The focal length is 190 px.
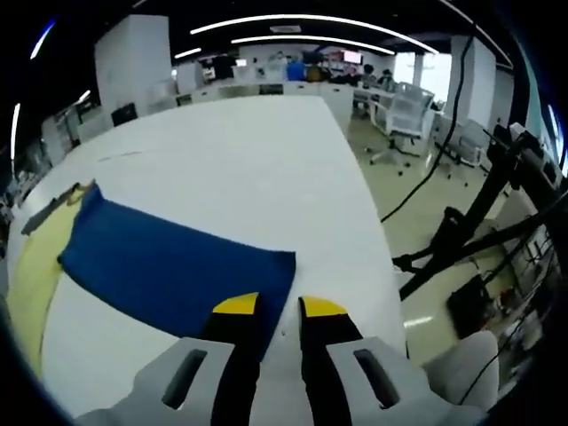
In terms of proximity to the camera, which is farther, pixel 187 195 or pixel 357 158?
pixel 357 158

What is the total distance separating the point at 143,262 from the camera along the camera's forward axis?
13.9 centimetres

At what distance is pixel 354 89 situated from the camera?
165.1 centimetres

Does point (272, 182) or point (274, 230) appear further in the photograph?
point (272, 182)

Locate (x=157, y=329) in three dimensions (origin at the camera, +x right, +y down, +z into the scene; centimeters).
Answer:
(-9.2, 8.7, 9.8)

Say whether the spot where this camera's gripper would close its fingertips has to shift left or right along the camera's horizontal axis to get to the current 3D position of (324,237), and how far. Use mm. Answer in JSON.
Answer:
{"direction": "right", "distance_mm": 28}

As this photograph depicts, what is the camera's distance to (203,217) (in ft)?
0.610

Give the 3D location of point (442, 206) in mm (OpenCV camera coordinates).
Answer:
(1566, -65, 1319)

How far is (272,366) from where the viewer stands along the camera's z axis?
88mm

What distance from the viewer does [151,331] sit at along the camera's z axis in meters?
0.096

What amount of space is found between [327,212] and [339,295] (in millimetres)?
88

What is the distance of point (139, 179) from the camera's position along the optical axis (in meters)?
0.256

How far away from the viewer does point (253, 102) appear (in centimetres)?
64.4

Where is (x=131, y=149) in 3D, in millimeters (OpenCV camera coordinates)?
(-424, -182, 391)

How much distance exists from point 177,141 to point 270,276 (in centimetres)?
39.8

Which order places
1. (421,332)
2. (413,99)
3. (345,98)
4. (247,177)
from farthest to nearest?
(345,98), (413,99), (421,332), (247,177)

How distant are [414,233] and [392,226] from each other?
187 mm

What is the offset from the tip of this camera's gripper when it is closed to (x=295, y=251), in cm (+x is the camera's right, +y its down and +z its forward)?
(0.2, -2.3, 2.6)

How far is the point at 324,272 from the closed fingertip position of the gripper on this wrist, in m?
0.027

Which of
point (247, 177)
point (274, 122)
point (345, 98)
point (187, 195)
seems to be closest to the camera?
point (187, 195)

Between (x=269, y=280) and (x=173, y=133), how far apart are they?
19.27 inches

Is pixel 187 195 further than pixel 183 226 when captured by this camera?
Yes

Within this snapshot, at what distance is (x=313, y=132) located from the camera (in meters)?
0.362

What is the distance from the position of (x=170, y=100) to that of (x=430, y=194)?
3925 millimetres

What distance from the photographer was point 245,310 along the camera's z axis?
0.084m

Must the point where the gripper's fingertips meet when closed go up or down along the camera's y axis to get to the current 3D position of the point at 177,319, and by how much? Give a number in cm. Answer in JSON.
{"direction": "down", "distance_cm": 2.2}

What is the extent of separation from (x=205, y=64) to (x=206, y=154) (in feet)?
17.826
